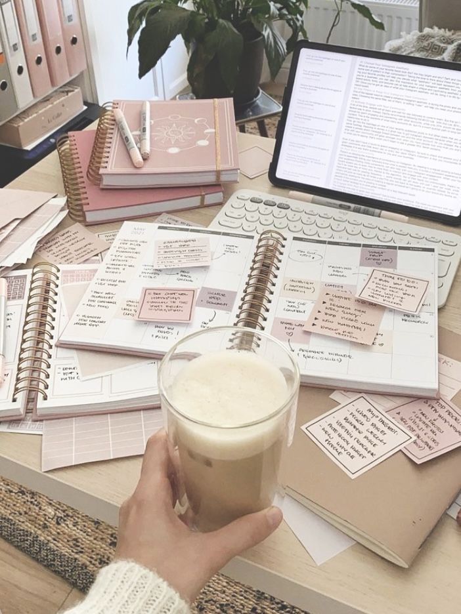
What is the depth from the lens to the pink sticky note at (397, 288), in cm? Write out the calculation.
Edge pixels: (365, 282), (424, 299)
True size across the view ≈ 7.3 cm
Apparent size = sqrt((424 - 365)^2 + (299 - 282)^2) = 61 px
Focal length ≈ 600 px
Distance = focal length * true size / apparent size = 600 * 7.3 / 61 = 71.8 cm
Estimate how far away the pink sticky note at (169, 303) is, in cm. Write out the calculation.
Edge pixels: (139, 304), (193, 305)
True size across the view ≈ 6.5 cm
Apparent size = sqrt((193 - 139)^2 + (305 - 304)^2) = 54 px
Distance = focal length * true size / apparent size = 600 * 6.5 / 54 = 72.2 cm
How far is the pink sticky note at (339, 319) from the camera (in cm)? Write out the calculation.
Edge pixels: (312, 307), (379, 328)
True size across the view ≈ 8.0 cm
Apparent size = sqrt((379 - 312)^2 + (328 - 307)^2) = 70 px
Distance = focal length * true size / apparent size = 600 * 8.0 / 70 = 68.6 cm
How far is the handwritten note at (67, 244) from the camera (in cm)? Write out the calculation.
Edge pixels: (36, 262), (94, 233)
True size across the view ≈ 9.3 cm
Apparent size = sqrt((94 - 36)^2 + (262 - 233)^2) = 65 px
Distance = focal length * true size / apparent size = 600 * 9.3 / 65 = 85.8 cm
